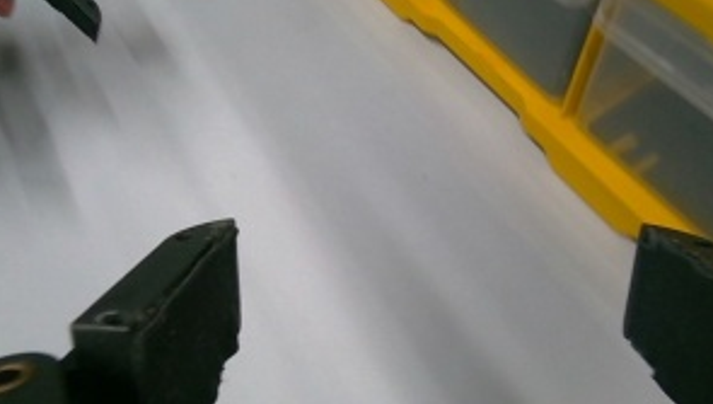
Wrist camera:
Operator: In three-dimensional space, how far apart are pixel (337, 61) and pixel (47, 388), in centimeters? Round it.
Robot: 29 centimeters
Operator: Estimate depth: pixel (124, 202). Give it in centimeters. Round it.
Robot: 29 centimeters
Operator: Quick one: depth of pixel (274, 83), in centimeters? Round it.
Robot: 32 centimeters
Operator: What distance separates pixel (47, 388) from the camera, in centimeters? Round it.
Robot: 6 centimeters
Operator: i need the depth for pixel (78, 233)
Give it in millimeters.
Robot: 281 millimeters
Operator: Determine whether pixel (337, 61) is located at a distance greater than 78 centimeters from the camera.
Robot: No
